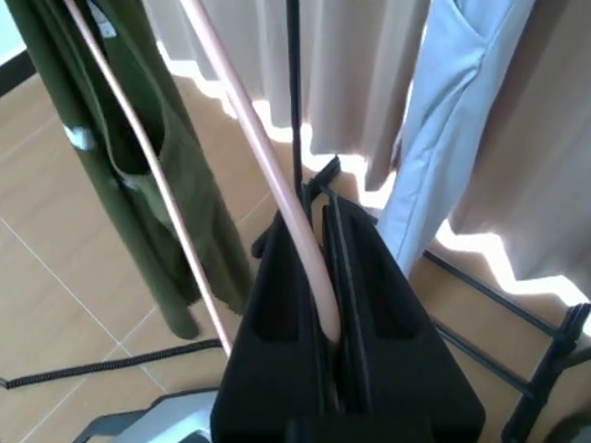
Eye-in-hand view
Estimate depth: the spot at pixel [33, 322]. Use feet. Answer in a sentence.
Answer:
The distance from the camera to the spot at pixel [33, 322] is 4 ft.
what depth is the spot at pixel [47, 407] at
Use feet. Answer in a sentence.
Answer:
The camera sees the spot at pixel [47, 407] at a depth of 3 ft.
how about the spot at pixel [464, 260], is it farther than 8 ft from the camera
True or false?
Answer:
False
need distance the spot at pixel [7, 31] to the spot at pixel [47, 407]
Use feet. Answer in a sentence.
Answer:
Measured point to point, the spot at pixel [7, 31] and the spot at pixel [47, 407] are 4 ft apart.
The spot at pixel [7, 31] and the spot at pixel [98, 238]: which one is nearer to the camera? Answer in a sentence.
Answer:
When the spot at pixel [7, 31] and the spot at pixel [98, 238] are compared by distance to the camera, the closer is the spot at pixel [98, 238].
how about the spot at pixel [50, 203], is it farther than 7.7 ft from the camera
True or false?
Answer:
False
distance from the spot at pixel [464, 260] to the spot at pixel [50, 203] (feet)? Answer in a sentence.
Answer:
The spot at pixel [50, 203] lies at a distance from the spot at pixel [464, 260] of about 4 ft.
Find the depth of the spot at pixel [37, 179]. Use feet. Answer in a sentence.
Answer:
The z-distance from the camera to the spot at pixel [37, 179] is 4 ft.
